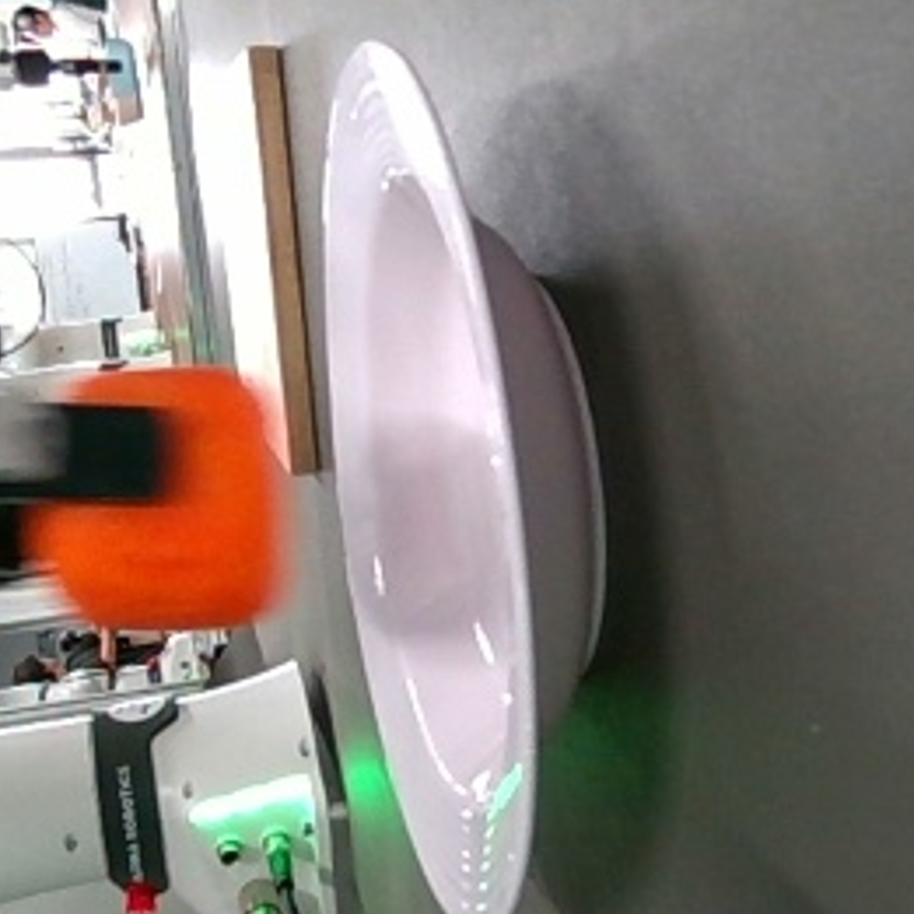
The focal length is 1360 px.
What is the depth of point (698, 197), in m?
0.23
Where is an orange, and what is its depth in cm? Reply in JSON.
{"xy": [180, 495], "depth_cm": 29.3}
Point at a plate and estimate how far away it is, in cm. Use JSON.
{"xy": [478, 544], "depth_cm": 37.2}
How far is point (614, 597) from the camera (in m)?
0.30
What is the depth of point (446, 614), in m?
0.39
